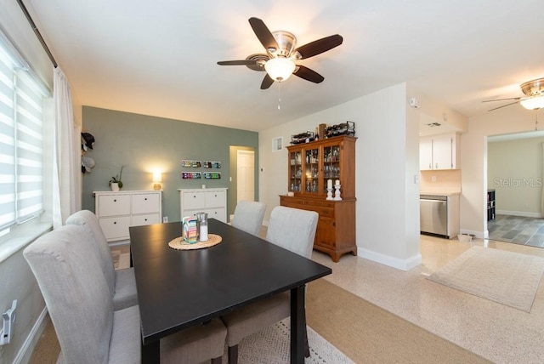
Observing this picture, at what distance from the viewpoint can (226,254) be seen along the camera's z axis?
1462 millimetres

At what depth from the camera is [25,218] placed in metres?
1.76

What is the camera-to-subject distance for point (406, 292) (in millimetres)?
2365

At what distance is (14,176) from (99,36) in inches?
52.7

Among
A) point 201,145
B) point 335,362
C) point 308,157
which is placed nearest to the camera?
point 335,362

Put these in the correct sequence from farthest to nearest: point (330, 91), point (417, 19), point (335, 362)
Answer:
1. point (330, 91)
2. point (417, 19)
3. point (335, 362)

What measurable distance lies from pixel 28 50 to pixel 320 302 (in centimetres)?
317

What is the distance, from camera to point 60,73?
215 centimetres

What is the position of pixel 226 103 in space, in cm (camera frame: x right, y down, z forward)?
(-74, -128, 366)

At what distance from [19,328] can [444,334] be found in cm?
296

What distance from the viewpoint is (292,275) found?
3.81 ft

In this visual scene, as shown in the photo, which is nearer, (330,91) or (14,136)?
(14,136)

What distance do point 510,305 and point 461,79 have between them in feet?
8.31

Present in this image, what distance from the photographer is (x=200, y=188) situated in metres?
4.95

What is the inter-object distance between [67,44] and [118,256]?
274cm

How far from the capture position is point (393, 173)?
3.02 metres

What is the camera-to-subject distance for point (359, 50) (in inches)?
85.5

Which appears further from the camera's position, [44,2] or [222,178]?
[222,178]

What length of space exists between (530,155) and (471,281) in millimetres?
6486

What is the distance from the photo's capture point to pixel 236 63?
6.34 ft

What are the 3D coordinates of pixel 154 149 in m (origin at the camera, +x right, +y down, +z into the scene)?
(-2.34, -0.65, 4.48)

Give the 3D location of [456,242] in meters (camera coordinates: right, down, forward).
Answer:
(3.36, 1.11, 4.11)
